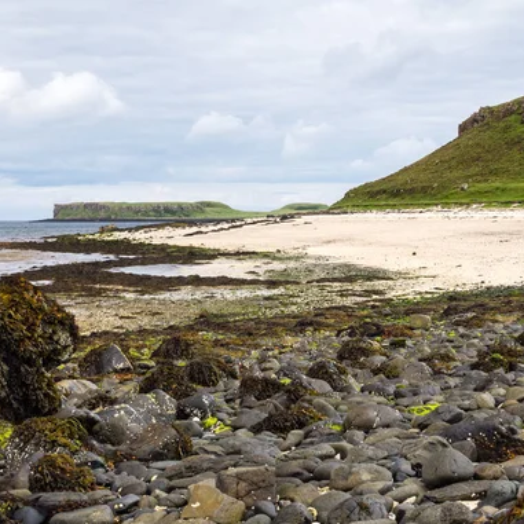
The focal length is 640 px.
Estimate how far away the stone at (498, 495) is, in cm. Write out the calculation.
Edge pixels: (485, 493), (517, 493)
Physical span ≈ 23.2 cm
Apparent span = 517 - 485 = 32 px
Depth = focal length * physical span / apparent span = 640 * 23.2 / 32 = 464.0 cm
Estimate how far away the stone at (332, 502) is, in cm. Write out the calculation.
Edge pixels: (318, 520), (348, 493)
Physical span ≈ 30.5 cm
Apparent span = sqrt((348 - 318)^2 + (520 - 493)^2) = 40 px
Depth = focal length * physical span / apparent span = 640 * 30.5 / 40 = 488.0 cm
